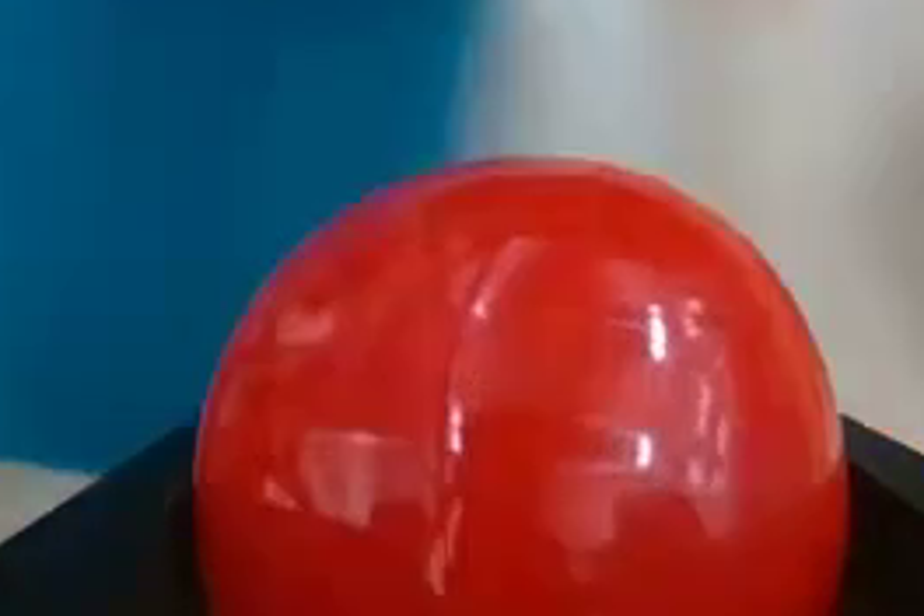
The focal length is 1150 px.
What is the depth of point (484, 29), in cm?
30.2
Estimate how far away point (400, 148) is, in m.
0.29
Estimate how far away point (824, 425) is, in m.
0.09
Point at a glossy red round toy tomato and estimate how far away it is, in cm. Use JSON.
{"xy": [526, 477], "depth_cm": 8.1}
